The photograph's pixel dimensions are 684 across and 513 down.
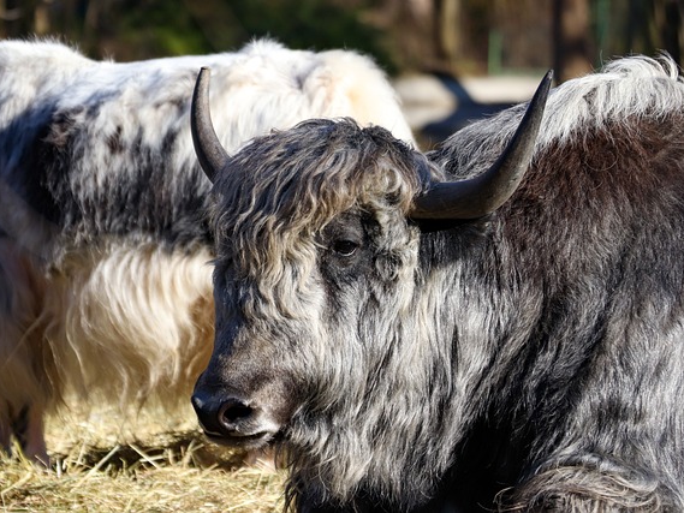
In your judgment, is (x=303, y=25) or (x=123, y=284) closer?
(x=123, y=284)

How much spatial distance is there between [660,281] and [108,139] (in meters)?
4.49

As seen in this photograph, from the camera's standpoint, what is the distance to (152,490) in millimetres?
10129

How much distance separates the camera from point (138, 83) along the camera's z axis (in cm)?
1148

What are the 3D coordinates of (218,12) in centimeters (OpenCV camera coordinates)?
(-28, -54, 555)

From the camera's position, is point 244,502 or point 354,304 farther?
point 244,502

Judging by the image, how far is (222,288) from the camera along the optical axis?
279 inches

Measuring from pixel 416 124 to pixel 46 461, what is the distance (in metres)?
21.2

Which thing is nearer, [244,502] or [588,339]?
[588,339]

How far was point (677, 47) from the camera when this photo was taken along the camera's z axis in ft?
84.9

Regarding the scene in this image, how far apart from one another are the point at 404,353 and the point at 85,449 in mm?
4924

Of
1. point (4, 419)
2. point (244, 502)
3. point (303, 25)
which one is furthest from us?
point (303, 25)

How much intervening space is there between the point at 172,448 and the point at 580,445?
5.07 meters

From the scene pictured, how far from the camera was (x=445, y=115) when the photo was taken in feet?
111

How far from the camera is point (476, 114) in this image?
111 ft

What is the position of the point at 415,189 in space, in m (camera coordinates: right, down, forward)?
(0.21, -0.19, 7.09)

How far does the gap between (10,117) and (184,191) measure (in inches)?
53.6

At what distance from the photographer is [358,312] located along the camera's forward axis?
7062mm

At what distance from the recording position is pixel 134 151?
36.2 ft

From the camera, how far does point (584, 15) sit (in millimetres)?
40920

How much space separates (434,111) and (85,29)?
10.8 metres

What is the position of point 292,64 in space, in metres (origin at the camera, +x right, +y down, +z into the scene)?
(-0.23, -0.90, 11.63)

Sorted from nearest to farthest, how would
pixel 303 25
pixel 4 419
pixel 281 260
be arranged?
pixel 281 260 → pixel 4 419 → pixel 303 25
